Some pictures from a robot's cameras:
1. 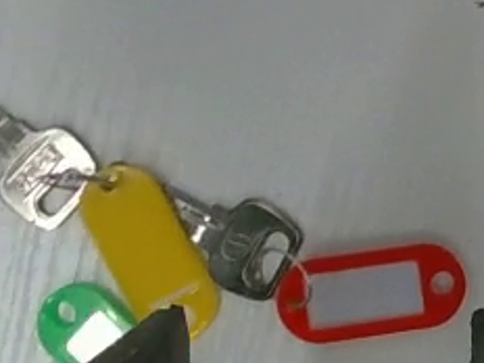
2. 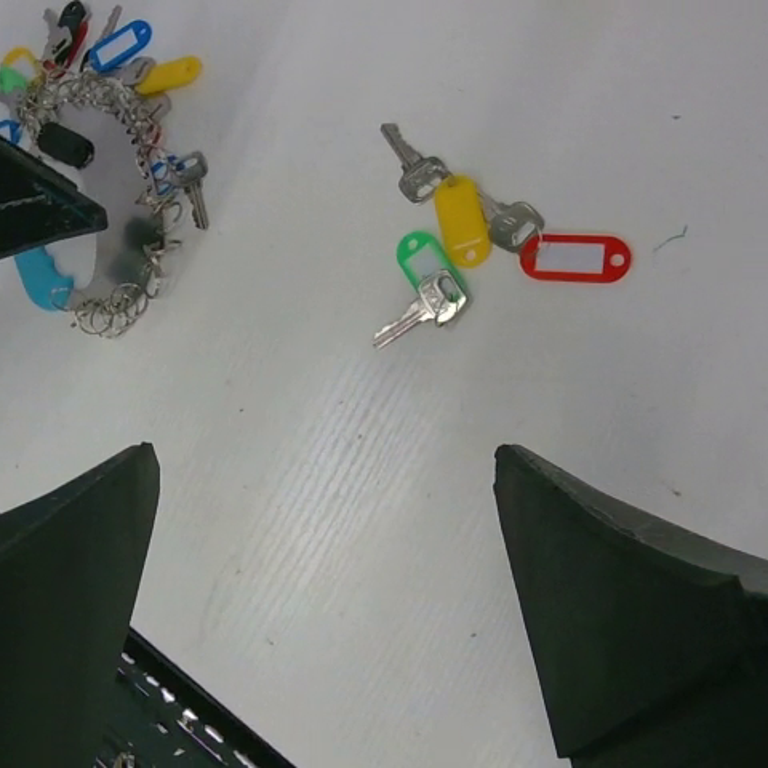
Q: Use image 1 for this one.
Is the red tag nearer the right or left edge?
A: right
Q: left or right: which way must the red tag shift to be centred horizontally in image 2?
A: left
